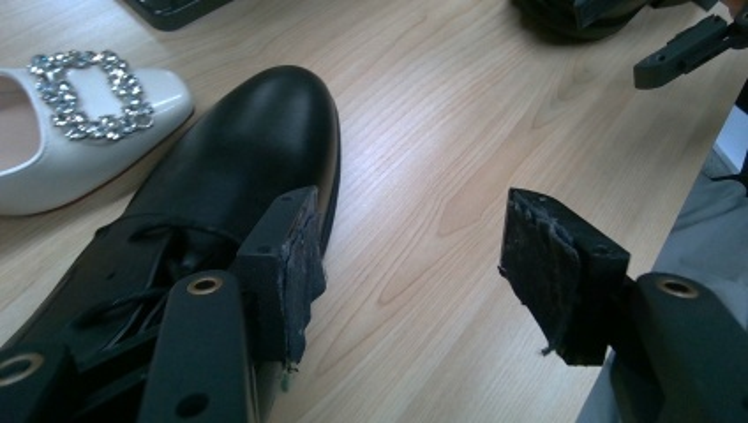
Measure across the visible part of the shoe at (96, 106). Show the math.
Real size ≈ 7.0 cm
Edge pixels: (96, 53), (96, 187)
Apparent size = 187 - 53 = 134 px
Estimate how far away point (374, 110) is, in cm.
27.0
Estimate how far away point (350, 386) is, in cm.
19.7
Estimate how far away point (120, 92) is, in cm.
19.1
